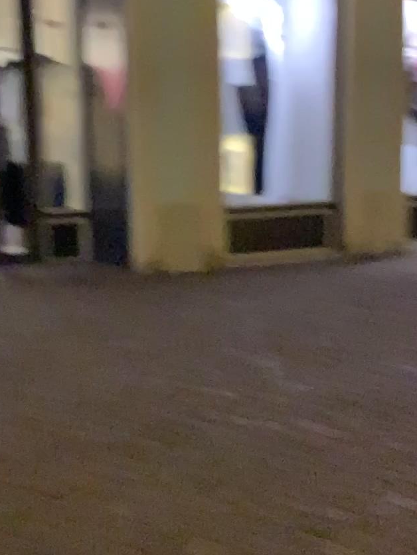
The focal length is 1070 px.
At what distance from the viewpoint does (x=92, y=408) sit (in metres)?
3.88

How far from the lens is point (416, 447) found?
12.0 feet

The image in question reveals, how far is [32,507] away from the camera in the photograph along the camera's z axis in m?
3.01

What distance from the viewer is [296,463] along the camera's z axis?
3468mm

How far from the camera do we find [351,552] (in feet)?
9.39
